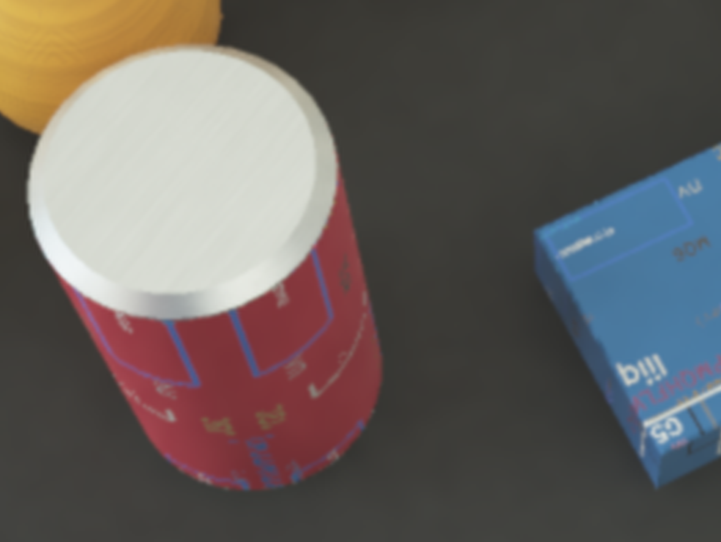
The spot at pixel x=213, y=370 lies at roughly 0.448 metres from the camera.
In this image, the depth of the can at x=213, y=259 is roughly 0.422 metres.
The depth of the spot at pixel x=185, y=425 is 0.484 metres.
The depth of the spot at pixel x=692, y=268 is 0.513 metres.
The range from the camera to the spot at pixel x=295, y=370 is 0.464 metres.
